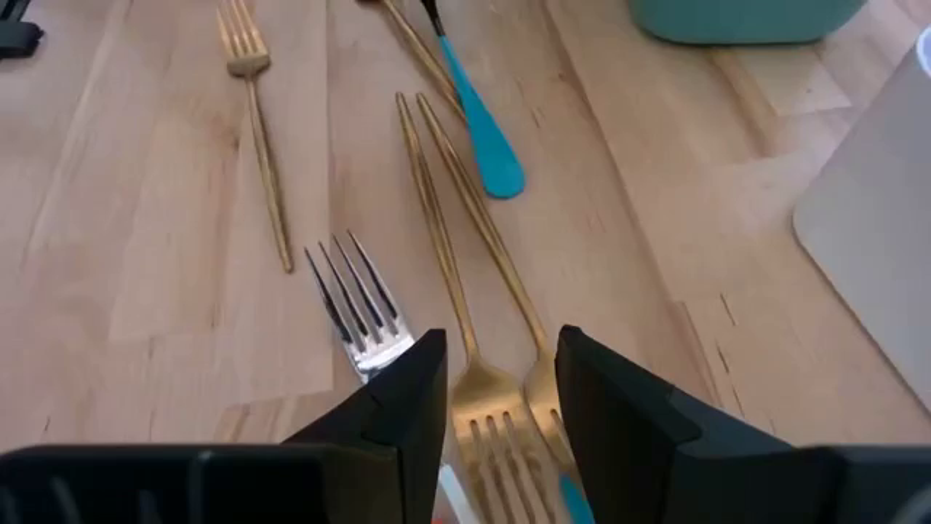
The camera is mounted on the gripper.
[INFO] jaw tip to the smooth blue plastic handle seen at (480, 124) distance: 0.16 meters
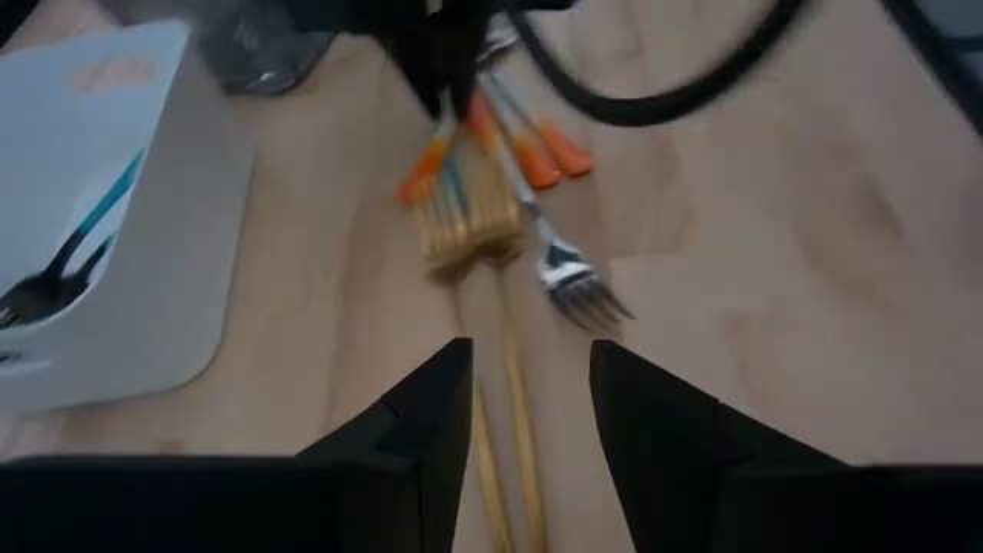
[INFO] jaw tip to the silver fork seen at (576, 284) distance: 0.14 meters
